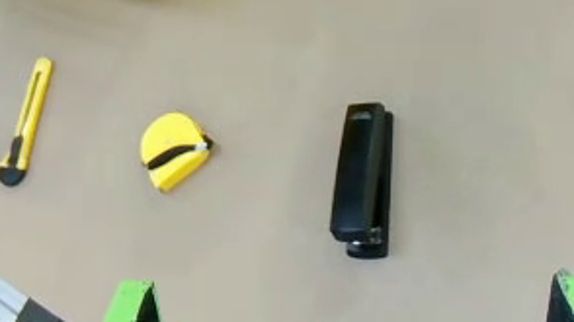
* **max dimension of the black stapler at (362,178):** 0.118 m
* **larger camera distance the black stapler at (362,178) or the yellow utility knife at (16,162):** the yellow utility knife
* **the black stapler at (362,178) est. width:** 0.040 m
